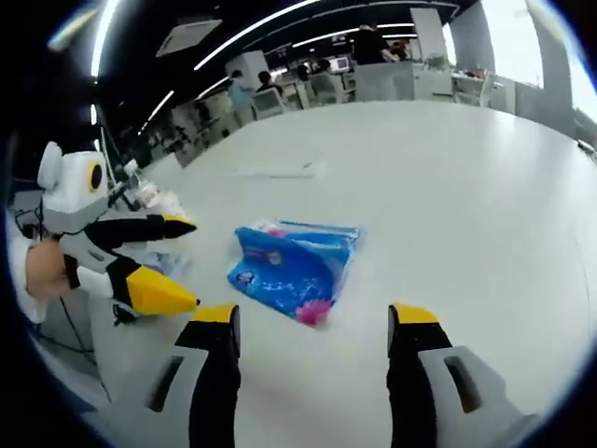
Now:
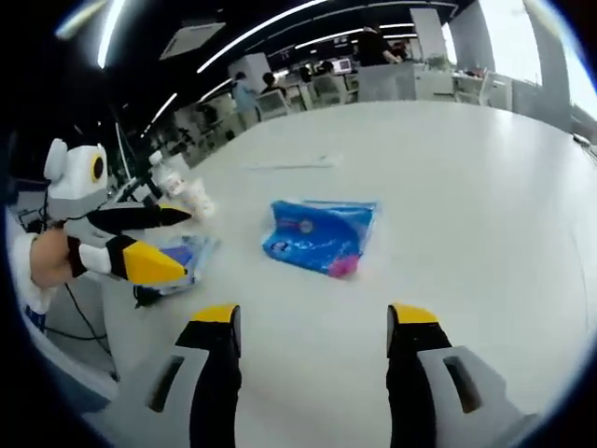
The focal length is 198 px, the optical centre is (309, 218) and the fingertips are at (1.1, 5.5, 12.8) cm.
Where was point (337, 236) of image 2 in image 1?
[308, 272]
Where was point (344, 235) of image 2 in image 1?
[316, 273]
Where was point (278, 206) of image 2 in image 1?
[242, 233]
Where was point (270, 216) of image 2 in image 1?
[236, 242]
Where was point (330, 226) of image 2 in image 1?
[300, 259]
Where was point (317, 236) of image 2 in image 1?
[286, 270]
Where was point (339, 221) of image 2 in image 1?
[310, 256]
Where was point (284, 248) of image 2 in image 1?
[251, 280]
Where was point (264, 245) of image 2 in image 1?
[229, 275]
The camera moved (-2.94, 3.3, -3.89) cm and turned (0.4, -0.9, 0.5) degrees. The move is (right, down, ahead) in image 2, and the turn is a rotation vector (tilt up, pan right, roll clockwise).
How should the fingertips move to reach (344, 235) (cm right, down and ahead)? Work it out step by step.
In image 1: (316, 273)
Lens distortion: small
Corrected for the turn = (316, 273) rotated by (-0.4, 0.9, -0.5) degrees = (320, 274)
Shift in y = 274 - 235 = 39 px
Pixels from centre = 274 - 218 = 56 px
Depth = (focal length × move down - pixels from centre × move ahead) / shift = (198 × 3.3 - 56 × (-3.89)) / 39 = (653.4 - (-217.84)) / 39 = 871.24 / 39 = 22.3 cm
Right of the camera = (x - centre x) × depth / focal length = (344 - 309) × 22.3 / 198 = 3.9 cm
Down from the camera = (y - centre y) × depth / focal length = (235 - 218) × 22.3 / 198 = 1.9 cm
Offset = (right, down, depth) - fingertips = (3.9, 1.9, 22.3) - (1.1, 5.5, 12.8) = (2.8, -3.6, 9.5) cm
Between the fingers? no
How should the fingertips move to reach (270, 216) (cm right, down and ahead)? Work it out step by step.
In image 1: (236, 242)
Lens distortion: too large to triangulate
Depth ≈ 31.1 cm
Right of the camera = (x - centre x) × depth / focal length = (270 - 309) × 31.1 / 198 = -6.1 cm
Down from the camera = (y - centre y) × depth / focal length = (216 - 218) × 31.1 / 198 = -0.3 cm
Offset = (right, down, depth) - fingertips = (-6.1, -0.3, 31.1) - (1.1, 5.5, 12.8) = (-7.2, -5.8, 18.3) cm
Between the fingers? no
